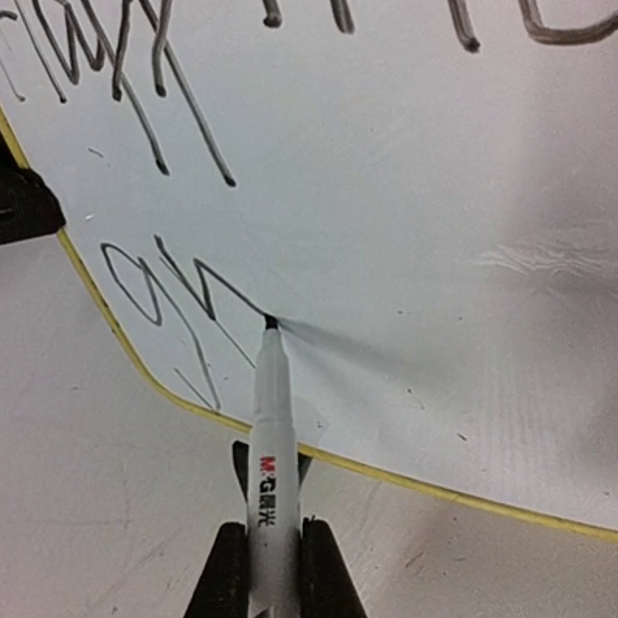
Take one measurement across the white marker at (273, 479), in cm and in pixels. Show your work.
Physical size ~ 1.0 cm
Edges: (247, 479), (298, 479)
Size in the image = 298 - 247 = 51 px
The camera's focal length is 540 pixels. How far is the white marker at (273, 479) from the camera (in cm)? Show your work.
Depth = focal length * physical size / size in the image = 540 * 1.0 / 51 = 10.6 cm
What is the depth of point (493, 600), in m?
0.147
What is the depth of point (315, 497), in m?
0.193
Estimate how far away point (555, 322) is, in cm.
9.0
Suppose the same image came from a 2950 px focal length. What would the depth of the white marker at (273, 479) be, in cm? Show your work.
Depth = focal length * physical size / size in the image = 2950 * 1.0 / 51 = 57.8 cm
